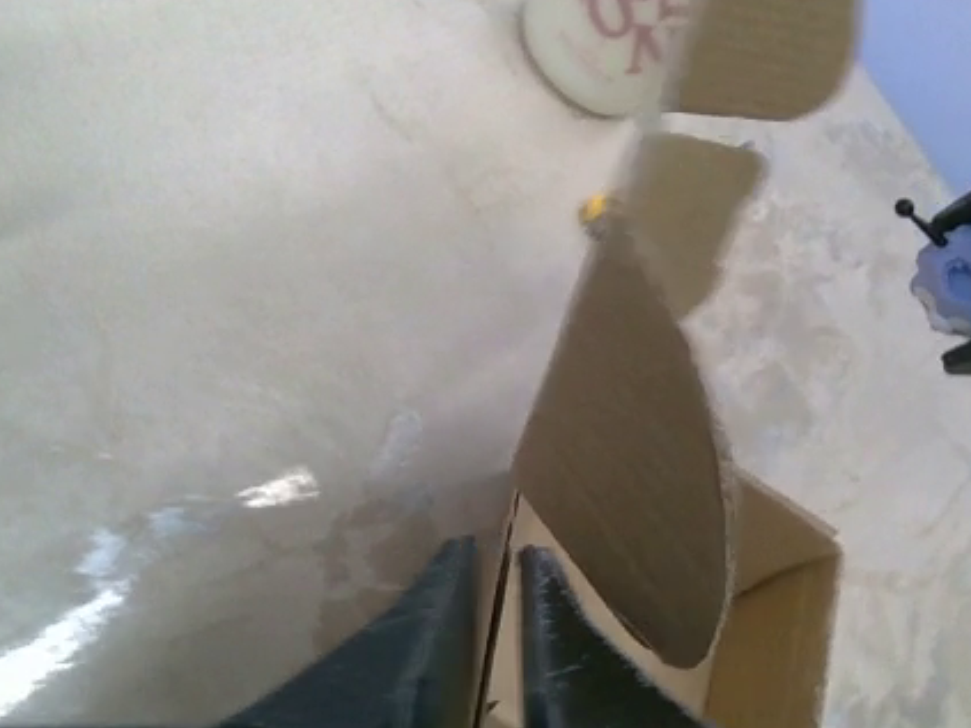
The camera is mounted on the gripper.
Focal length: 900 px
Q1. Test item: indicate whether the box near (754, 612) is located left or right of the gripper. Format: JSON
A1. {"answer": "right"}

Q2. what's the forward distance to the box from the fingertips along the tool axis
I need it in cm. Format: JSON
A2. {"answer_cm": 8.3}

